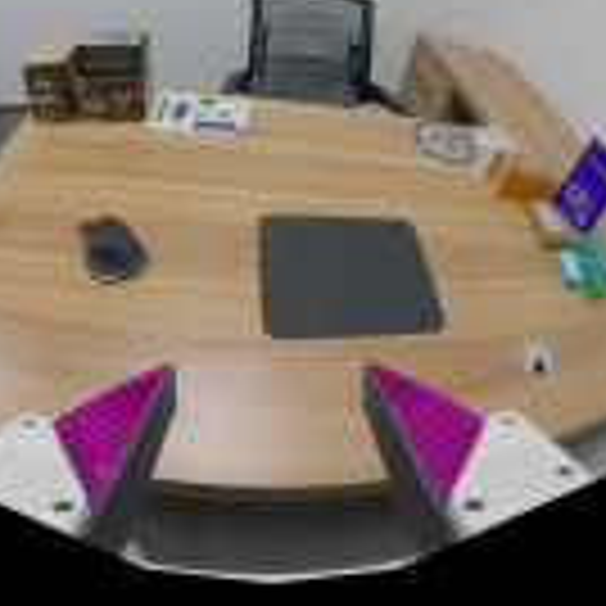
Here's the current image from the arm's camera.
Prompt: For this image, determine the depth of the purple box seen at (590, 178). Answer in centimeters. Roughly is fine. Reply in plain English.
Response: The purple box seen at (590, 178) lies at roughly 66 centimeters from the camera.

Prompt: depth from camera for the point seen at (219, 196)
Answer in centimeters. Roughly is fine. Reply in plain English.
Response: In camera coordinates, the point seen at (219, 196) has a depth of 60 centimeters.

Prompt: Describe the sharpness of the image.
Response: Slightly blurry and low resolution.

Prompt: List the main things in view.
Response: A wooden desk with a computer mouse, a mouse pad, boxes, a printed sheet and colourful packages on it, an office chair, a wooden cabinet, and two gripper fingers are in view.

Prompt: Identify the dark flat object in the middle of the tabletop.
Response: It is a dark grey mouse pad with rounded corners.

